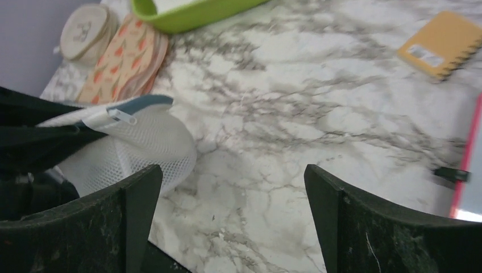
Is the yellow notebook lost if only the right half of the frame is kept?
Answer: No
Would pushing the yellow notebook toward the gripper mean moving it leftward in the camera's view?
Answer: Yes
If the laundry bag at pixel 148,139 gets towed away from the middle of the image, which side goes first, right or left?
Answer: Left
